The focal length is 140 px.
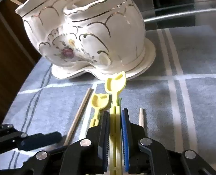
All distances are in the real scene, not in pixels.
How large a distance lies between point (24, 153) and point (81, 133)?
0.354 feet

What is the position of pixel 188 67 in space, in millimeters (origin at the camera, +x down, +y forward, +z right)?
(-27, 174, 111)

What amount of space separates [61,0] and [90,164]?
0.181 metres

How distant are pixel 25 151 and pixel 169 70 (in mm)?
215

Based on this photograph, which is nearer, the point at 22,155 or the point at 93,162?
the point at 93,162

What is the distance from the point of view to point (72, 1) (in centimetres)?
15.8

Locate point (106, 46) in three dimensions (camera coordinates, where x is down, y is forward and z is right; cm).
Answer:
(-4.2, 14.3, -0.2)

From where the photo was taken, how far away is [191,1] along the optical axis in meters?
0.451

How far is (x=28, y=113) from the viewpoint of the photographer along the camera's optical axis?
235mm

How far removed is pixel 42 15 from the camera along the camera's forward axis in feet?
0.487

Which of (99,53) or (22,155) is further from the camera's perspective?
(22,155)

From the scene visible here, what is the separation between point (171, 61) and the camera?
19.1cm

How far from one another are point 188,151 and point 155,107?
0.094m

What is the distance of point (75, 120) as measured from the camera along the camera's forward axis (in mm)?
189

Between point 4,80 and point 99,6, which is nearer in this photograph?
point 99,6

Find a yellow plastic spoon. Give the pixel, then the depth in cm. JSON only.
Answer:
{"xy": [115, 135], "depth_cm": 11.2}

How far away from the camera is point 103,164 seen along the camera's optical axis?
0.072 metres

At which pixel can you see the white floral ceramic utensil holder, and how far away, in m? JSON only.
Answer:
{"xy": [93, 35], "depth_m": 0.136}

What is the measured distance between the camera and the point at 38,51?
192 millimetres
